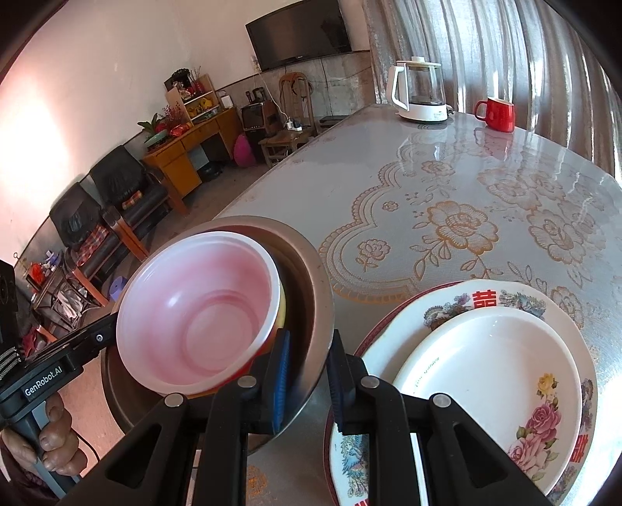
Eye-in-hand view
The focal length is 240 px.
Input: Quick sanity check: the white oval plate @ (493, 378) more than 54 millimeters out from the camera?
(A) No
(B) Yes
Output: B
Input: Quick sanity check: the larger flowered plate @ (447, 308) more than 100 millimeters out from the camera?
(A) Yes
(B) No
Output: A
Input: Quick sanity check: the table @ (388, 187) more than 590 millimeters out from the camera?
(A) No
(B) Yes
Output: A
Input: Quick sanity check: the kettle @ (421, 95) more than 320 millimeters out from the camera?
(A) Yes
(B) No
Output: A
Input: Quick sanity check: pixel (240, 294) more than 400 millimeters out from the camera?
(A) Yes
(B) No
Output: B
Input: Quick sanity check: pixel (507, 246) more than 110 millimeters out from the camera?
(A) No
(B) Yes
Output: B
